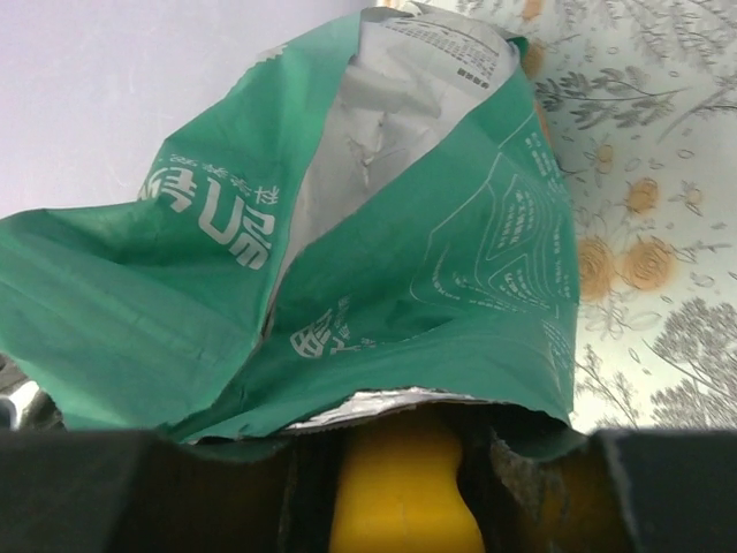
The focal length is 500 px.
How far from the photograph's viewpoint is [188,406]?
0.08m

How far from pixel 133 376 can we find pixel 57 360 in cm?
1.2

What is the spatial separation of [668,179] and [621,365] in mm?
108

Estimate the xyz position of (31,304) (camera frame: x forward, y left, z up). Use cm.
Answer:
(9.2, 6.0, -0.5)

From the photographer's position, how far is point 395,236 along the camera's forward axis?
5.16 inches

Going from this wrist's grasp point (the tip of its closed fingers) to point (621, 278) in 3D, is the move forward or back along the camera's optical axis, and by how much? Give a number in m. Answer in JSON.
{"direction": "forward", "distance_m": 0.132}

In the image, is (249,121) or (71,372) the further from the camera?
(249,121)

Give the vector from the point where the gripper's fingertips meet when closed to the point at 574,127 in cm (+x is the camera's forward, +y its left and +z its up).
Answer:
(16.7, -12.5, 11.7)

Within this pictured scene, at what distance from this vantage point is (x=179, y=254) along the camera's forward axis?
0.11 m

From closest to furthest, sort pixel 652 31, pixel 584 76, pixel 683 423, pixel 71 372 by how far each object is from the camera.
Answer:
1. pixel 71 372
2. pixel 683 423
3. pixel 652 31
4. pixel 584 76

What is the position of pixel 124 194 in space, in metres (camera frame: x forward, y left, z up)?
(0.610, 0.288, 0.098)

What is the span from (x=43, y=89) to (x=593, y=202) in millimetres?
568

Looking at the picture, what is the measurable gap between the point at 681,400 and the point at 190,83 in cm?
59.5

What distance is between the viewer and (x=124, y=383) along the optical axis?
0.276 ft

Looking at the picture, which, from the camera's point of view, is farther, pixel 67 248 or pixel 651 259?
pixel 651 259

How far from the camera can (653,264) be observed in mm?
263

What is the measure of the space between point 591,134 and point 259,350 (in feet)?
0.91

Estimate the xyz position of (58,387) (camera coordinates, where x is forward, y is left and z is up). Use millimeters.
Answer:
(82, 50, -18)

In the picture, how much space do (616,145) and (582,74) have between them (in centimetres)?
5.9

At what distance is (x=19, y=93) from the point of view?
0.54m

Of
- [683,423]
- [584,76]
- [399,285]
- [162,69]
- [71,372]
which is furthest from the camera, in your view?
[162,69]

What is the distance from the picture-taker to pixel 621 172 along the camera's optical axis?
0.28m

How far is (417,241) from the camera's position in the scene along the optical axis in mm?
132

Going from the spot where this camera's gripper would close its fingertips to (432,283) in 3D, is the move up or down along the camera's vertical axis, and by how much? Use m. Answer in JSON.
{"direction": "up", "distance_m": 0.018}

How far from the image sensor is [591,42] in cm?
30.4

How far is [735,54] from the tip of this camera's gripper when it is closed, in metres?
0.23

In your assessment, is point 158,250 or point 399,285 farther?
point 399,285
